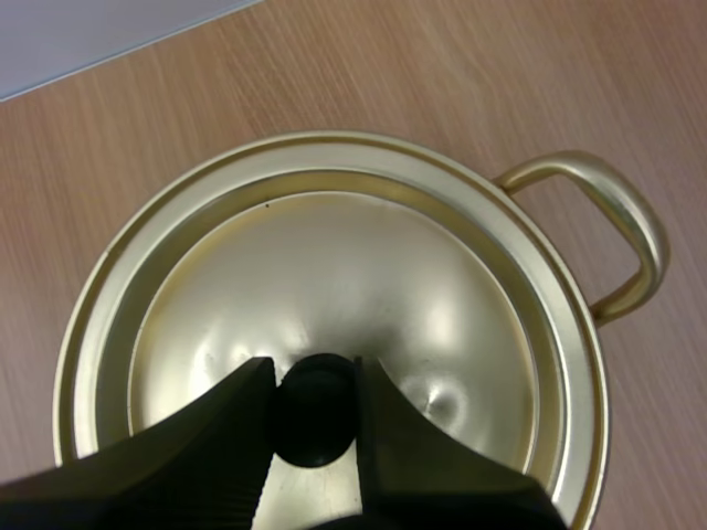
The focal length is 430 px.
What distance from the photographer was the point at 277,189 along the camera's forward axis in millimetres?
148

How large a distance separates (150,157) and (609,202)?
0.688 ft

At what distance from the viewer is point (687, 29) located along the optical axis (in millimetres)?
206

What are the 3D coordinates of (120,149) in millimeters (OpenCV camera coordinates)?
(-126, -60, 223)

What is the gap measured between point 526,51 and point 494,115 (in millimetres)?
37

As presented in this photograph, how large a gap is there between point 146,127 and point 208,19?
0.215 ft

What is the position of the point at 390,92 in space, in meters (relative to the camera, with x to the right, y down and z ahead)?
(0.015, -0.086, 0.214)

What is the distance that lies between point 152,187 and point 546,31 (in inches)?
8.40

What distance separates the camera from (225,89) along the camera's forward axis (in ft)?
0.726

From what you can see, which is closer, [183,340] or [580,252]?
[183,340]

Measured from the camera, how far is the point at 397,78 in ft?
0.705

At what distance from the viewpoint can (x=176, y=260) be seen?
15.0cm

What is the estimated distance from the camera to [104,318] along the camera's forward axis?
14.3 cm

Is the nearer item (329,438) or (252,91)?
(329,438)

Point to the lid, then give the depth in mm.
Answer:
(363, 287), 147 mm

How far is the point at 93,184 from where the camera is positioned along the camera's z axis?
0.223 meters

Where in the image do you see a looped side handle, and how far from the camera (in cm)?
(640, 222), 11.0 cm

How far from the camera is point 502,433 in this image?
0.139 metres
